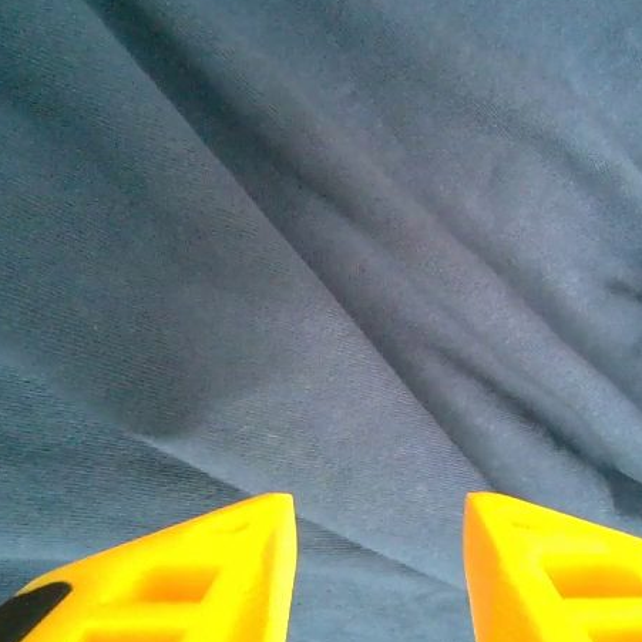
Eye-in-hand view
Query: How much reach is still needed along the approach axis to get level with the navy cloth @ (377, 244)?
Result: 66 mm
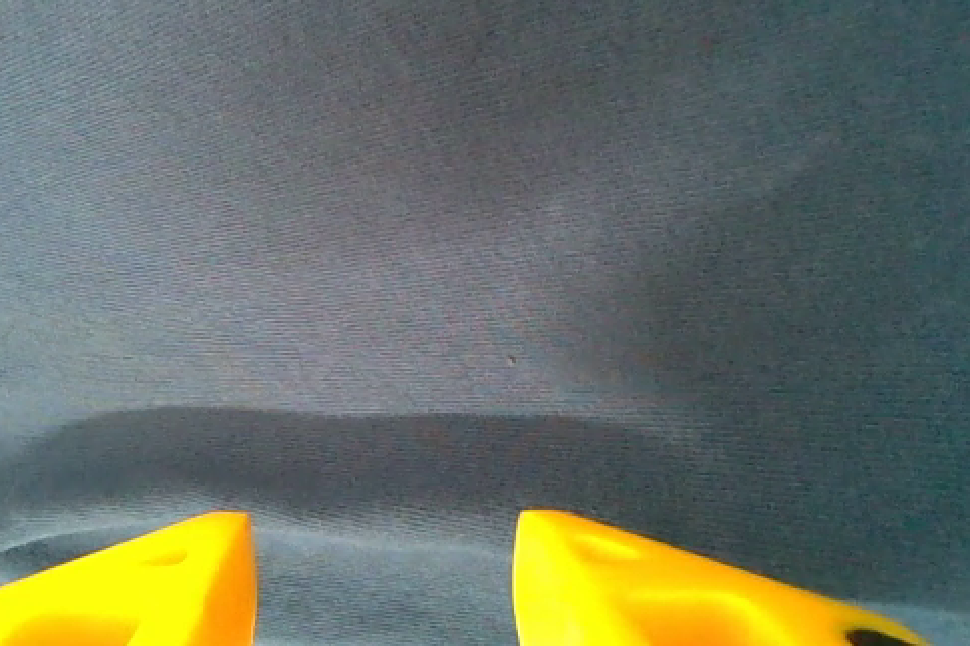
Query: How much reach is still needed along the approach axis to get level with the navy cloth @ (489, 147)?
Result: 28 mm
